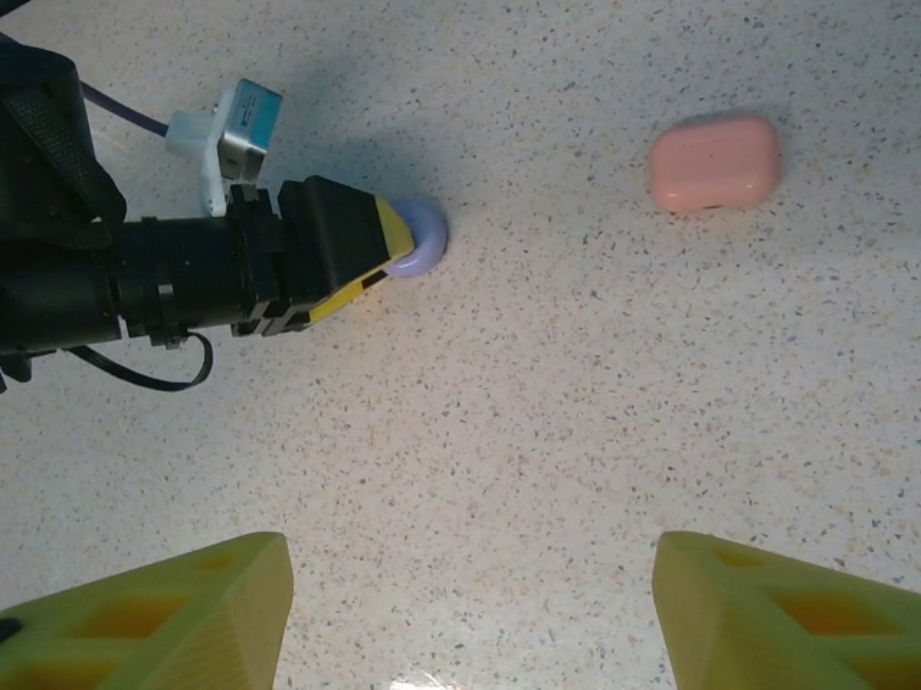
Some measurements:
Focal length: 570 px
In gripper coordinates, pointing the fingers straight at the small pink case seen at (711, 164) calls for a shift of 11.9 cm to the right and 3.3 cm up.
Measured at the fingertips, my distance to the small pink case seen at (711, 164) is 25.0 cm.
